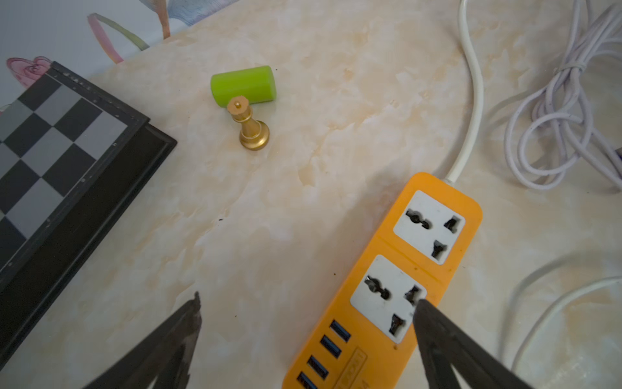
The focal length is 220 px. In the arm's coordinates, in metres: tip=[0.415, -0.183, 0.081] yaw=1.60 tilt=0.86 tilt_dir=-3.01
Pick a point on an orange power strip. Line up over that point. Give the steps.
Orange power strip: pixel (361, 343)
Going straight down, the gripper lands at: (320, 300)
Offset right in the image ~ 0.025 m
Offset up in the image ~ -0.019 m
Image right, in the arm's axes = (cos(yaw), sin(yaw)) = (cos(1.60), sin(1.60)) = (-0.029, 1.000)
Image up, in the arm's axes = (-sin(yaw), cos(yaw)) = (-1.000, -0.029)
Move = offset right * image right + offset up * image up = 0.025 * (-0.029, 1.000) + (-0.019) * (-1.000, -0.029) = (0.018, 0.026) m
Target = tip + move = (0.415, -0.183) + (0.018, 0.026) = (0.433, -0.157) m
Length of the move = sqrt(0.018**2 + 0.026**2) = 0.032 m
Lined up already (within 0.02 m)? 0.032 >= 0.02, so no
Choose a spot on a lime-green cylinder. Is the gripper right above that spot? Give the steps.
Lime-green cylinder: pixel (249, 83)
Going straight down, the gripper lands at: (320, 300)
Offset right in the image ~ -0.059 m
Offset up in the image ~ 0.174 m
Image right, in the arm's axes = (cos(yaw), sin(yaw)) = (cos(1.60), sin(1.60)) = (-0.029, 1.000)
Image up, in the arm's axes = (-sin(yaw), cos(yaw)) = (-1.000, -0.029)
Move = offset right * image right + offset up * image up = -0.059 * (-0.029, 1.000) + 0.174 * (-1.000, -0.029) = (-0.172, -0.064) m
Target = tip + move = (0.415, -0.183) + (-0.172, -0.064) = (0.243, -0.247) m
Length of the move = sqrt((-0.172)**2 + (-0.064)**2) = 0.184 m
Lined up (within 0.02 m)? 0.184 >= 0.02, so no
